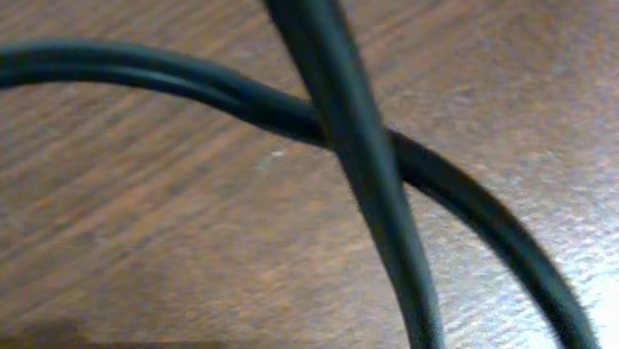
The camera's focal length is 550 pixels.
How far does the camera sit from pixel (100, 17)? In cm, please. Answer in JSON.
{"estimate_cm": 14.4}
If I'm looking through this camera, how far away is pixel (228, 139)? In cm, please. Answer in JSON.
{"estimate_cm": 14.5}
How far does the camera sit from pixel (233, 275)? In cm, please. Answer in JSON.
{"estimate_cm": 14.0}
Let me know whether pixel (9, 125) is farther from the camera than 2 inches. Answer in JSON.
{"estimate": true}
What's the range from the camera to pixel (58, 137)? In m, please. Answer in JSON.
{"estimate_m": 0.138}
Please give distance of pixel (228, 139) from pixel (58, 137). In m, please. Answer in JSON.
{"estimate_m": 0.045}
